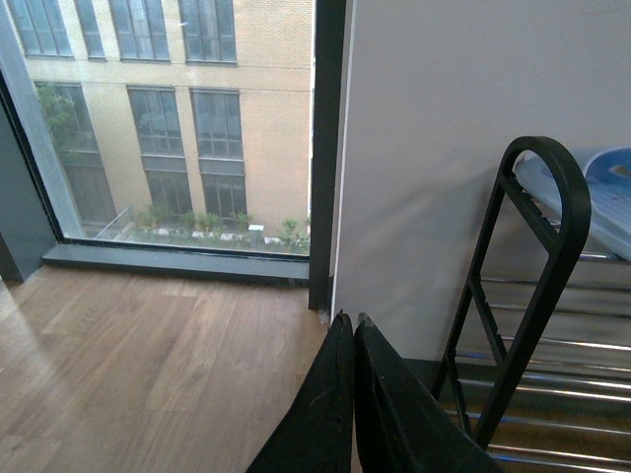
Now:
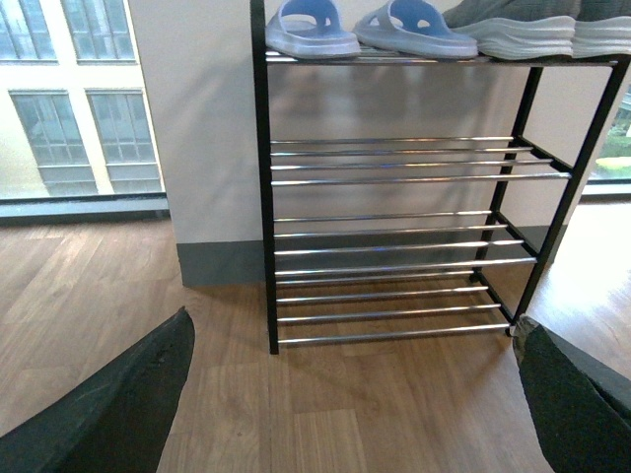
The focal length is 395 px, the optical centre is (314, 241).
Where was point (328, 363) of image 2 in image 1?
hidden
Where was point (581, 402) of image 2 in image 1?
on the gripper
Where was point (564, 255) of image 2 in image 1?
hidden
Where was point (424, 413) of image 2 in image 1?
hidden
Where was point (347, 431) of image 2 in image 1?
hidden
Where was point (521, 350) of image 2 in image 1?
on the gripper
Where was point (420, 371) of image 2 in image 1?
hidden
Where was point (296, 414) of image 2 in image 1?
hidden
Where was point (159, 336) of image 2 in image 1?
on the gripper
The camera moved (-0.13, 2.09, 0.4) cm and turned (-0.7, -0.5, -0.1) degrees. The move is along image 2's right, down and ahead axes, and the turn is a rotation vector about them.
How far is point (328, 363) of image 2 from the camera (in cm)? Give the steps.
Match in image 1: hidden, so can't triangulate
Estimated depth ~ 74.6 cm
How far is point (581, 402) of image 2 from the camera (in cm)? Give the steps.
Match in image 1: it moves with the camera, so can't triangulate
Estimated depth ~ 7.5 cm
